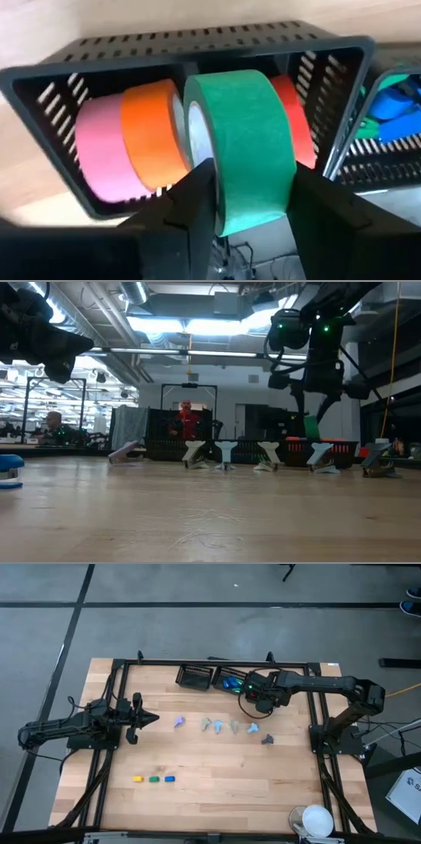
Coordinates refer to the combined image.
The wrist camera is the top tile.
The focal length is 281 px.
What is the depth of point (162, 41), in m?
0.13
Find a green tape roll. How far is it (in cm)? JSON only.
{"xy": [243, 145], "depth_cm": 8.6}
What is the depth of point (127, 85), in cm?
17.0
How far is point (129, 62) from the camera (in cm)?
10.8
